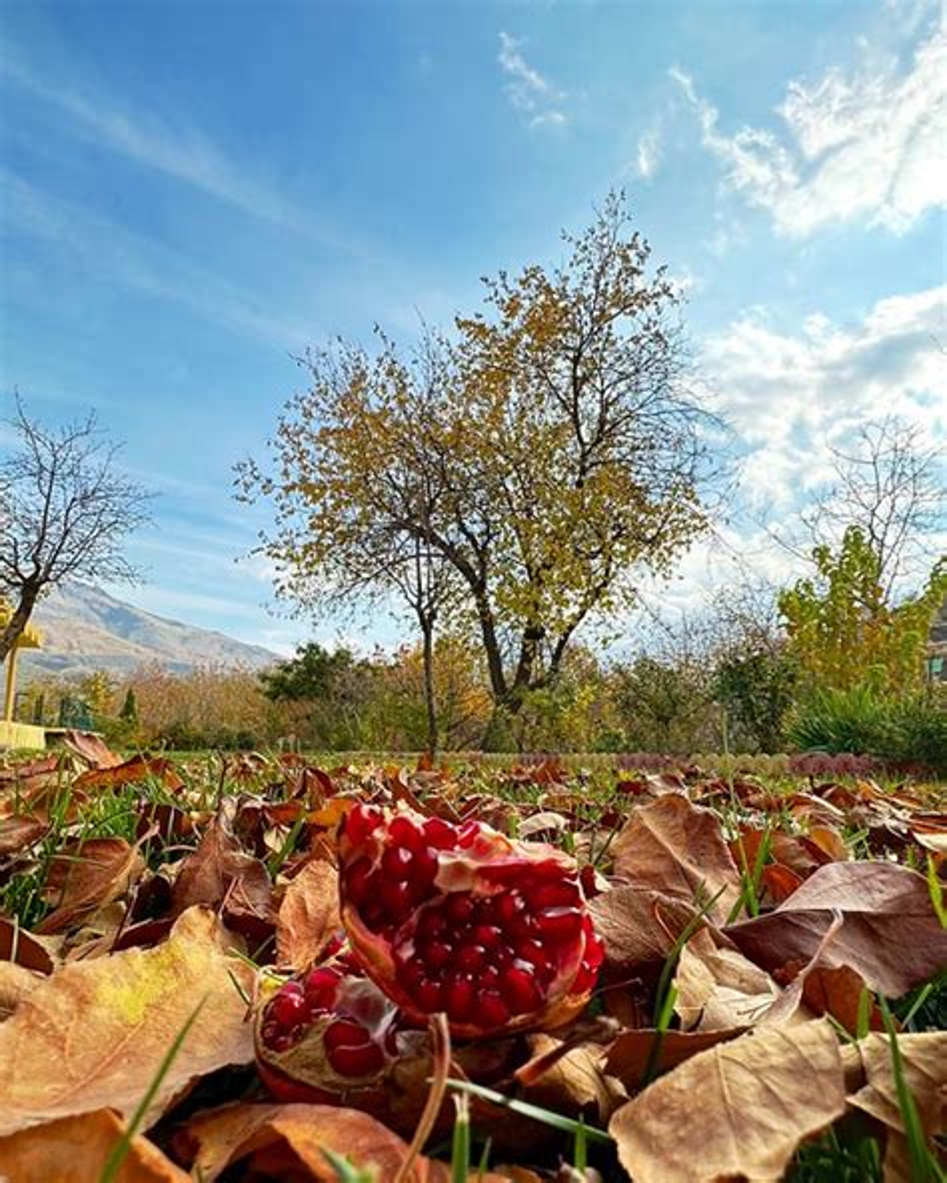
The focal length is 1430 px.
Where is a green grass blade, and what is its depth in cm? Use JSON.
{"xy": [532, 1112], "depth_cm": 33.9}
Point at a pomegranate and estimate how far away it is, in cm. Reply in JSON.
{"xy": [466, 922], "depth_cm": 39.3}
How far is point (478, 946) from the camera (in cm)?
38.7
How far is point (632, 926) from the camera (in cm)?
46.5
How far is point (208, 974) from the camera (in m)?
0.415
